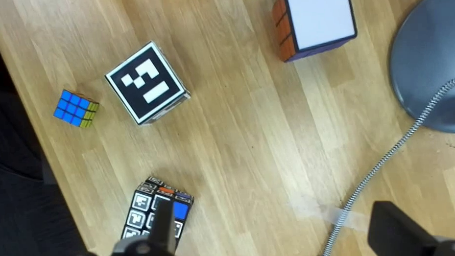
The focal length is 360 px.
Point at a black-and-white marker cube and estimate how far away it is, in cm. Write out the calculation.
Location: (146, 84)
Edges: (128, 58), (165, 112)
Size in pixels = √((165 − 128)² + (112 − 58)²) = 65 px
True size ≈ 5.9 cm
Distance = focal length × true size ÷ size in pixels = 360 × 5.9 ÷ 65 = 32.7 cm
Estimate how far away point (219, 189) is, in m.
0.394
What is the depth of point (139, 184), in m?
0.398
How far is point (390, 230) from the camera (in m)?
0.143
